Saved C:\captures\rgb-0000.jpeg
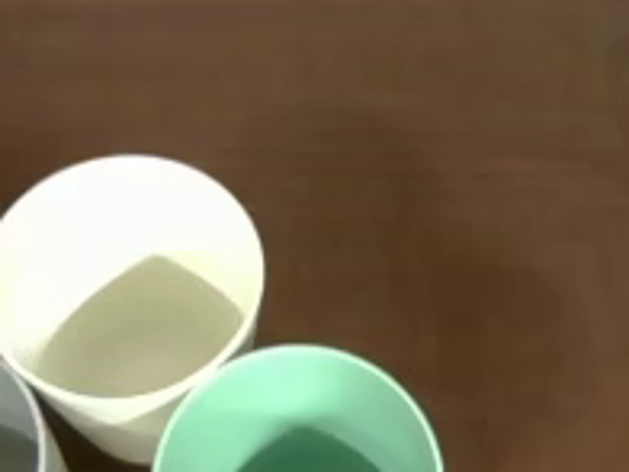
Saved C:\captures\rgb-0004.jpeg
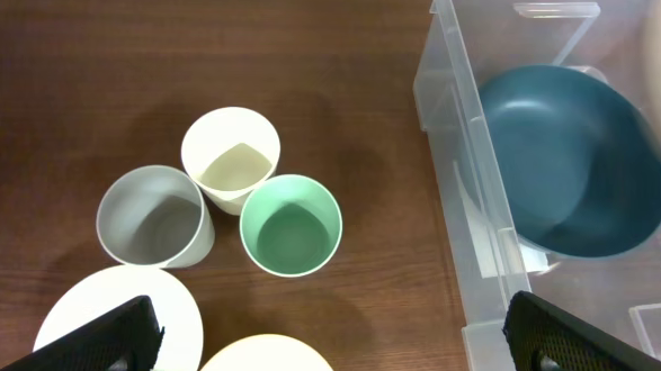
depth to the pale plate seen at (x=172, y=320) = 301 mm
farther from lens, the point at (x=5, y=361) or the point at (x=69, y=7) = the point at (x=69, y=7)
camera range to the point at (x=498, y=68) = 422 mm
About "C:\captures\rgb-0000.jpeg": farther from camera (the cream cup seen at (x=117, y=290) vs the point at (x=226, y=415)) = the cream cup seen at (x=117, y=290)
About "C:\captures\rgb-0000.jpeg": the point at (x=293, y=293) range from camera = 391 mm
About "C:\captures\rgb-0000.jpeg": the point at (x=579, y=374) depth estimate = 371 mm
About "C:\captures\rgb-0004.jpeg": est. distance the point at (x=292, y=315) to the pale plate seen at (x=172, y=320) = 100 mm
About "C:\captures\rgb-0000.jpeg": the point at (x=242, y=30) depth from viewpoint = 448 mm
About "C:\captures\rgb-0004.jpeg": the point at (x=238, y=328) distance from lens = 323 mm
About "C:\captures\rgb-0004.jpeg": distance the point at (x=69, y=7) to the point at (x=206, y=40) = 170 mm
